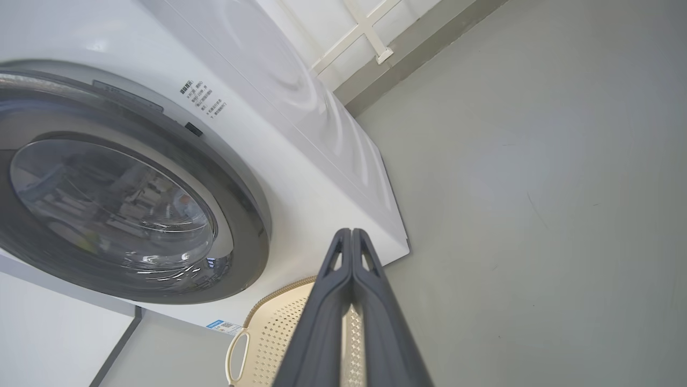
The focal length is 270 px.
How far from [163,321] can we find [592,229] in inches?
57.72

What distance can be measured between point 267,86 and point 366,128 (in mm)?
607

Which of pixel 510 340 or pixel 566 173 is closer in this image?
pixel 510 340

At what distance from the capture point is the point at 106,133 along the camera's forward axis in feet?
0.91

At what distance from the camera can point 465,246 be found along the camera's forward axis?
0.45 metres

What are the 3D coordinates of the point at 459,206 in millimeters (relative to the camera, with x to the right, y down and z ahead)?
(227, 30, 507)

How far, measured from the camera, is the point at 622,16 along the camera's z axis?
0.48 meters

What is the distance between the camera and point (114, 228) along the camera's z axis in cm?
42.5

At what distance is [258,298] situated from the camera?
0.58m

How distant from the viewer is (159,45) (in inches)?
10.01

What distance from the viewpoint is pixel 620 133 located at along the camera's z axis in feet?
1.25

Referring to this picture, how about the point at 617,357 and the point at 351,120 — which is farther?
the point at 351,120

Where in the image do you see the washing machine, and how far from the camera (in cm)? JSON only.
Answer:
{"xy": [300, 155], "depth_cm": 34.8}

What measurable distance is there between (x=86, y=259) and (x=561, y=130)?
881mm

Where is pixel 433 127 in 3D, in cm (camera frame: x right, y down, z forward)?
(24.2, -16.8, 69.2)

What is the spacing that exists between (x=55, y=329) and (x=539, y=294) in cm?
181.8

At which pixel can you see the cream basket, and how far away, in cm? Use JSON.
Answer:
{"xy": [279, 322], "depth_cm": 58.5}

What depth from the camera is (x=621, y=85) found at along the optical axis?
416mm

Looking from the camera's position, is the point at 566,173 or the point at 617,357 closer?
the point at 617,357
